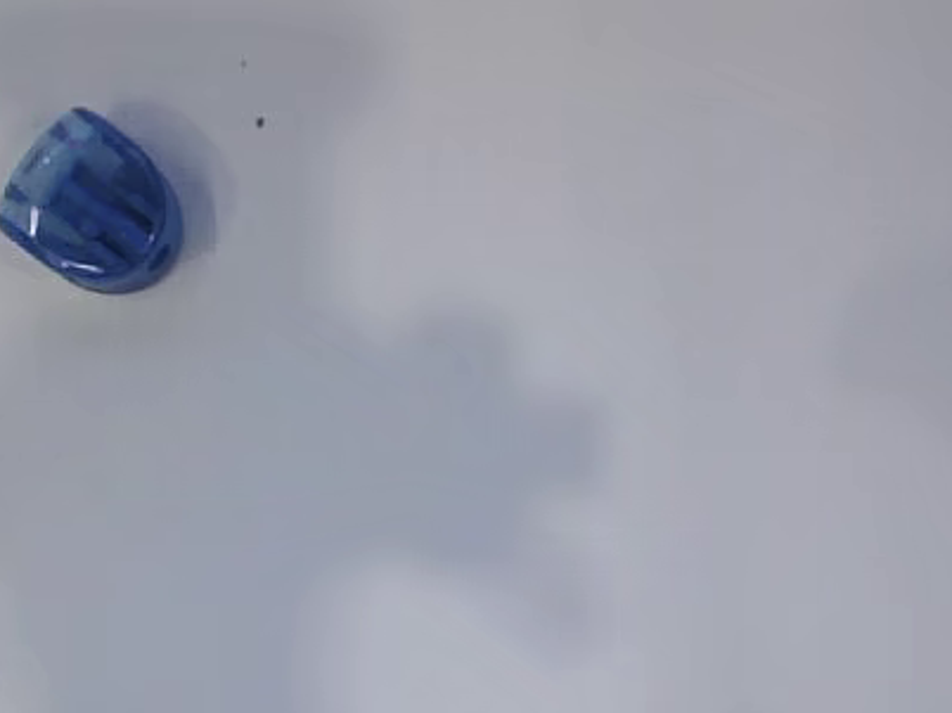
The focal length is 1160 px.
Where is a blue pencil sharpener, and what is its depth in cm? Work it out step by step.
Position in the image: (91, 209)
Opposite edges: (27, 155), (169, 266)
Span in pixels = sqrt((169 - 27)**2 + (266 - 155)**2) = 180 px
Physical span ~ 4.1 cm
Distance from the camera = focal length * physical span / span in pixels = 1160 * 4.1 / 180 = 26.4 cm
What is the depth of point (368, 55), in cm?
29.1
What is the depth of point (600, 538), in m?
0.289
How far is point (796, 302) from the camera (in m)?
0.288
